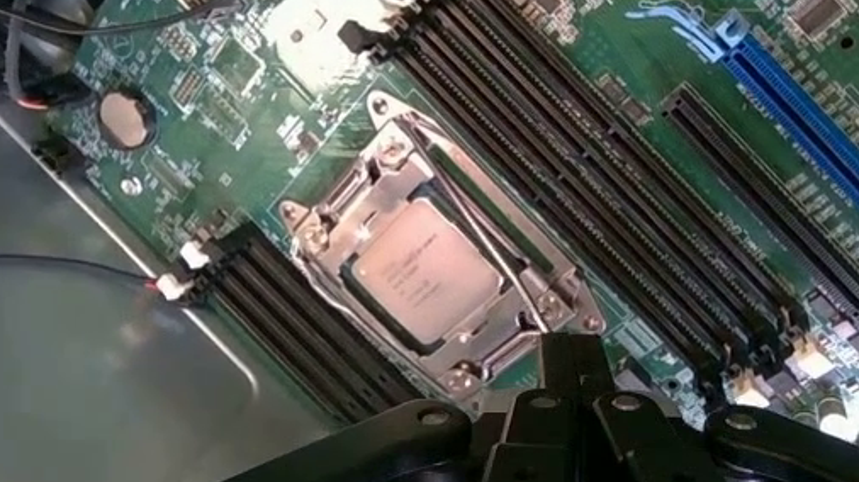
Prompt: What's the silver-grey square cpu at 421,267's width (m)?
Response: 0.039 metres

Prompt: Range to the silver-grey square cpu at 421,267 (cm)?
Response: 21.7 centimetres

